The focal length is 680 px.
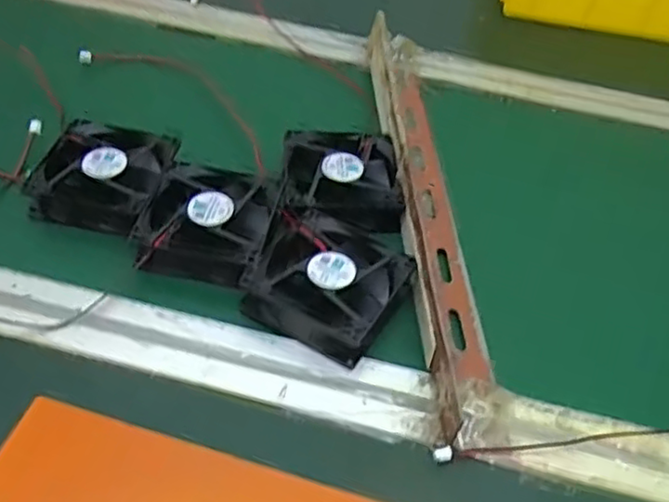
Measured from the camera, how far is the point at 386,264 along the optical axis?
415 millimetres

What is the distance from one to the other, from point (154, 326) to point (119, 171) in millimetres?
119

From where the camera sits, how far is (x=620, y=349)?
537mm

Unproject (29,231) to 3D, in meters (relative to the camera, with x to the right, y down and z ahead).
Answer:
(-0.199, -0.013, 0.444)

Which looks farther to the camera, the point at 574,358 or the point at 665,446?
the point at 574,358

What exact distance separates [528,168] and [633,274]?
120 millimetres

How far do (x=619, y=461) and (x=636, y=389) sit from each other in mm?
187

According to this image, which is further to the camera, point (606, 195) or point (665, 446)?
point (606, 195)

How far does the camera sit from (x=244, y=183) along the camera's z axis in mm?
454

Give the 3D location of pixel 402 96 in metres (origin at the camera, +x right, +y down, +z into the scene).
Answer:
(0.057, -0.128, 0.565)

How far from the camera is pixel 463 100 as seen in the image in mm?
583

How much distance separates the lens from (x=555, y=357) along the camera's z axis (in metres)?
0.550

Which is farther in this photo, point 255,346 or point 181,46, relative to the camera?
point 181,46

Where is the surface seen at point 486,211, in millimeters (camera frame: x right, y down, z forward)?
(127, -33, 567)

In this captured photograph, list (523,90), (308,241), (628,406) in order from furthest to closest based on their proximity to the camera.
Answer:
(523,90)
(628,406)
(308,241)

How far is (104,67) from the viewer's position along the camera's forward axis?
1.860 ft

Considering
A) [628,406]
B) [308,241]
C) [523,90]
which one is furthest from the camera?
[523,90]

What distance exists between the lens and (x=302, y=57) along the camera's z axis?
0.597 meters

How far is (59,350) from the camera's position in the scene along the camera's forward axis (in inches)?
14.77

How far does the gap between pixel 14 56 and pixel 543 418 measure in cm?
48.2

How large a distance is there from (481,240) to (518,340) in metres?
0.087

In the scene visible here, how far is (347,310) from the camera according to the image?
380 mm

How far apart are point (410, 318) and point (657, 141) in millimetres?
304
